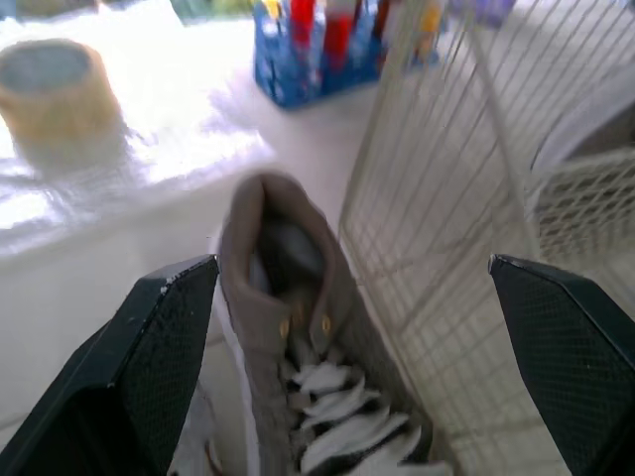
depth to the surface at 234,107 (inches): 14.8
straight-line distance the surface at 214,174 to the flat taupe shoe near 289,326 (inches): 7.3
